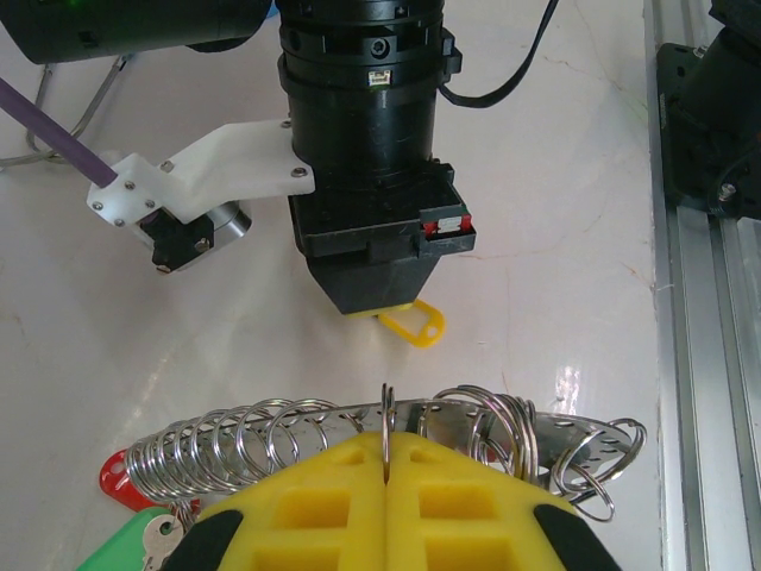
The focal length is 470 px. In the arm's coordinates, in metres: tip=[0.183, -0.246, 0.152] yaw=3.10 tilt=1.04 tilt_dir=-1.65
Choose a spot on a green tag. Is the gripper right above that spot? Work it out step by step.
Green tag: at (125, 551)
Spot straight below the gripper: (371, 533)
Error right in the image ≈ -0.104 m
Error up in the image ≈ -0.007 m
Image right, in the arm's axes = (cos(yaw), sin(yaw)) = (cos(3.10), sin(3.10)) = (-0.999, 0.042)
Image up, in the arm's axes = (-sin(yaw), cos(yaw)) = (-0.042, -0.999)
Move = error right × image right + error up × image up = -0.104 × (-0.999, 0.042) + (-0.007) × (-0.042, -0.999) = (0.104, 0.003) m
New position = tip + move = (0.183, -0.246) + (0.104, 0.003) = (0.287, -0.243) m
Length of the move = √(0.104² + 0.003²) = 0.104 m
Lined up (within 0.02 m)? 0.104 ≥ 0.02, so no
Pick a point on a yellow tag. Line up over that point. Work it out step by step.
Yellow tag: at (415, 325)
Spot straight below the gripper: (371, 533)
Error right in the image ≈ 0.024 m
Error up in the image ≈ 0.104 m
Image right, in the arm's axes = (cos(yaw), sin(yaw)) = (cos(3.10), sin(3.10)) = (-0.999, 0.042)
Image up, in the arm's axes = (-sin(yaw), cos(yaw)) = (-0.042, -0.999)
Move = error right × image right + error up × image up = 0.024 × (-0.999, 0.042) + 0.104 × (-0.042, -0.999) = (-0.028, -0.103) m
New position = tip + move = (0.183, -0.246) + (-0.028, -0.103) = (0.155, -0.349) m
Length of the move = √((-0.028)² + (-0.103)²) = 0.107 m
Lined up already (within 0.02 m)? 0.107 ≥ 0.02, so no
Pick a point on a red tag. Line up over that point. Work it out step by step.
Red tag: at (113, 477)
Spot straight below the gripper: (371, 533)
Error right in the image ≈ -0.116 m
Error up in the image ≈ 0.021 m
Image right, in the arm's axes = (cos(yaw), sin(yaw)) = (cos(3.10), sin(3.10)) = (-0.999, 0.042)
Image up, in the arm's axes = (-sin(yaw), cos(yaw)) = (-0.042, -0.999)
Move = error right × image right + error up × image up = -0.116 × (-0.999, 0.042) + 0.021 × (-0.042, -0.999) = (0.115, -0.026) m
New position = tip + move = (0.183, -0.246) + (0.115, -0.026) = (0.298, -0.272) m
Length of the move = √(0.115² + (-0.026)²) = 0.118 m
Lined up already (within 0.02 m)? 0.118 ≥ 0.02, so no
